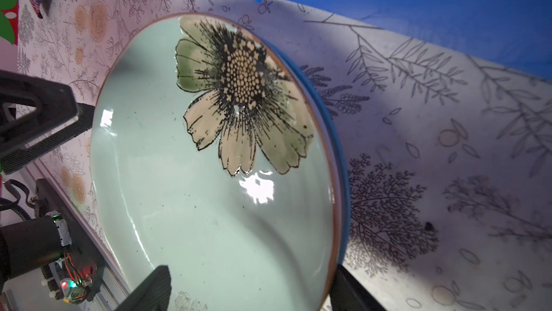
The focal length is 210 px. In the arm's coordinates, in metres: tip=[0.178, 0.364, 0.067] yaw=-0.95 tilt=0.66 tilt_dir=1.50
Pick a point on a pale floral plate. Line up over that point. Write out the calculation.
Pale floral plate: pixel (216, 165)
Where the gripper would land: (271, 252)
Offset right in the image ≈ -0.039 m
Offset up in the image ≈ 0.044 m
Image right, in the arm's axes = (cos(yaw), sin(yaw)) = (cos(-0.95), sin(-0.95)) = (0.582, -0.813)
Image up, in the arm's axes = (-sin(yaw), cos(yaw)) = (0.813, 0.582)
Move = offset right · image right + offset up · image up = -0.039 · (0.582, -0.813) + 0.044 · (0.813, 0.582) = (0.013, 0.057) m
New position = tip + move = (0.178, 0.364) + (0.013, 0.057) = (0.191, 0.421) m
Distance to move = √(0.013² + 0.057²) = 0.058 m
Lined up before moving (within 0.02 m)? 0.058 ≥ 0.02, so no
